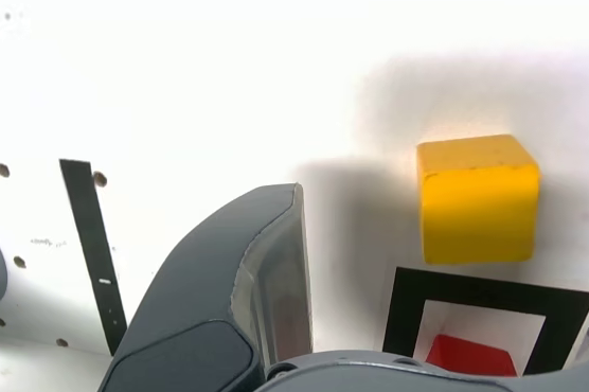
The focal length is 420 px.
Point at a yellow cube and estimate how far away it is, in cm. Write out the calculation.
Position in the image: (478, 182)
Edges: (420, 201), (537, 197)
Span in pixels = √((537 − 420)² + (201 − 197)²) = 117 px
True span ≈ 4.1 cm
Depth = focal length × true span ÷ span in pixels = 420 × 4.1 ÷ 117 = 14.7 cm
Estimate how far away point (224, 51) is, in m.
0.18
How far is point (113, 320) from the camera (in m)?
0.28
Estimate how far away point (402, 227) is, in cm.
20.7
